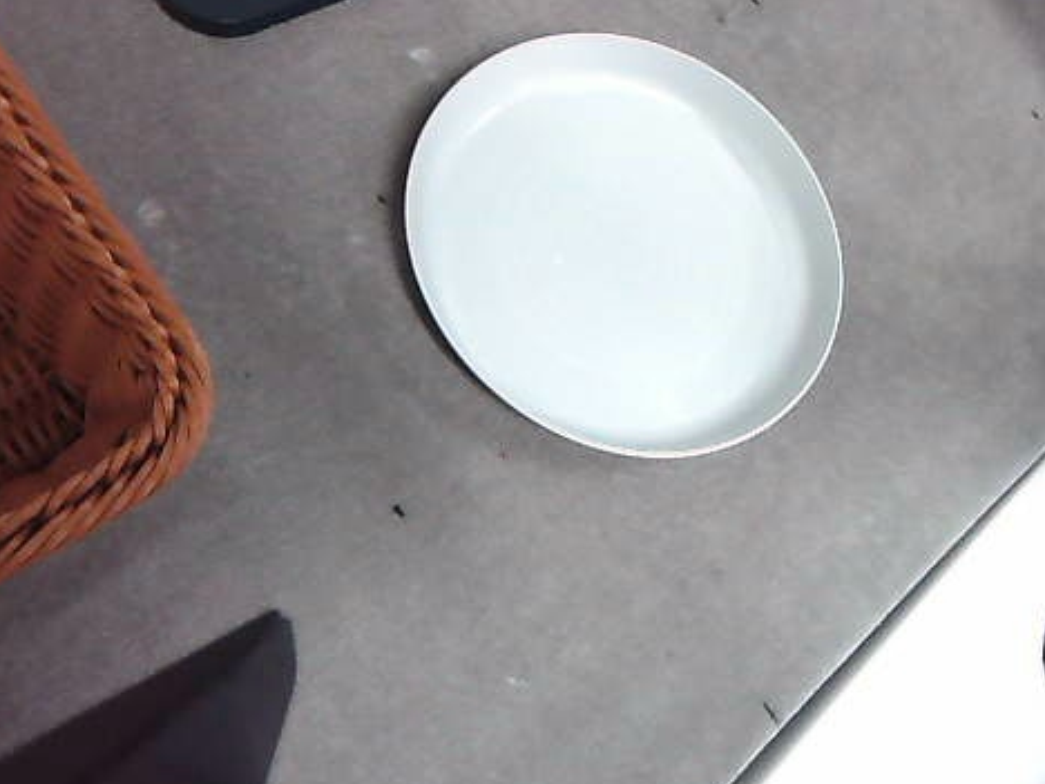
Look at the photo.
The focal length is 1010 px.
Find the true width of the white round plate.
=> 188 millimeters
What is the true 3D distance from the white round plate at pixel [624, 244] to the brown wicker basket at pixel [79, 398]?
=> 207 millimeters
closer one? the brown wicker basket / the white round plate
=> the brown wicker basket
